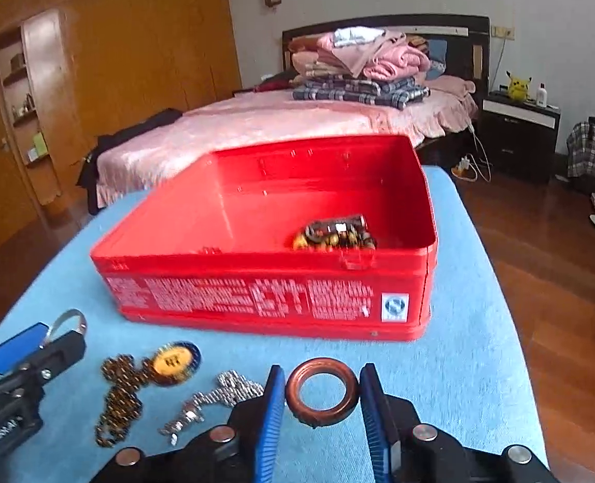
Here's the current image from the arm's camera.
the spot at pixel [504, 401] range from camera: 132 mm
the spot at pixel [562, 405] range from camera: 500 mm
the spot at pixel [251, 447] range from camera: 64 mm
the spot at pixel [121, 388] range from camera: 172 mm
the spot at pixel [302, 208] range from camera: 354 mm
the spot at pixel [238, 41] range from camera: 3248 mm
